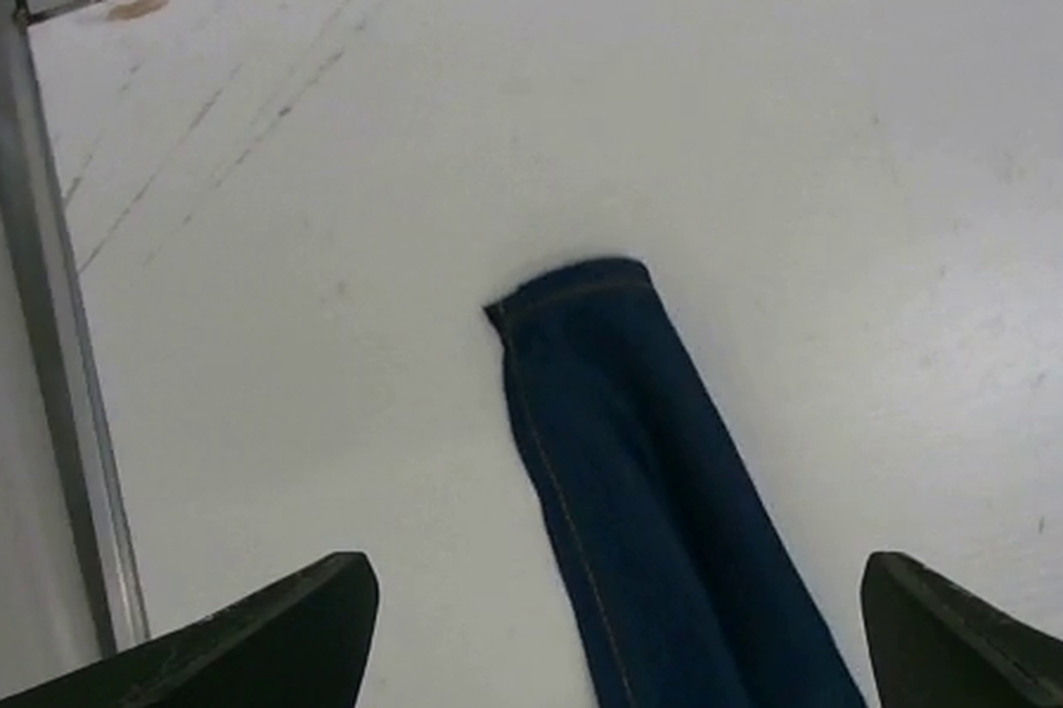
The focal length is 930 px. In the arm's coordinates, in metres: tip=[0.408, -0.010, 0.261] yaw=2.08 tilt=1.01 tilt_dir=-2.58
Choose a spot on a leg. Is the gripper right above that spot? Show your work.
Leg: pixel (661, 581)
Spot straight below the gripper: (688, 583)
Error right in the image ≈ -0.011 m
Error up in the image ≈ 0.001 m
Image right, in the arm's axes = (cos(yaw), sin(yaw)) = (cos(2.08), sin(2.08)) = (-0.487, 0.873)
Image up, in the arm's axes = (-sin(yaw), cos(yaw)) = (-0.873, -0.487)
Move = error right · image right + error up · image up = -0.011 · (-0.487, 0.873) + 0.001 · (-0.873, -0.487) = (0.004, -0.010) m
New position = tip + move = (0.408, -0.010) + (0.004, -0.010) = (0.412, -0.020) m
Length of the move = √(0.004² + (-0.010)²) = 0.011 m
Lined up (within 0.02 m)? 0.011 < 0.02, so yes
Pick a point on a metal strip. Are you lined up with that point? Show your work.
Metal strip: pixel (55, 342)
Spot straight below the gripper: (688, 583)
Error right in the image ≈ -0.302 m
Error up in the image ≈ 0.117 m
Image right, in the arm's axes = (cos(yaw), sin(yaw)) = (cos(2.08), sin(2.08)) = (-0.487, 0.873)
Image up, in the arm's axes = (-sin(yaw), cos(yaw)) = (-0.873, -0.487)
Move = error right · image right + error up · image up = -0.302 · (-0.487, 0.873) + 0.117 · (-0.873, -0.487) = (0.045, -0.321) m
New position = tip + move = (0.408, -0.010) + (0.045, -0.321) = (0.453, -0.331) m
Length of the move = √(0.045² + (-0.321)²) = 0.324 m
Lined up (within 0.02 m)? 0.324 ≥ 0.02, so no
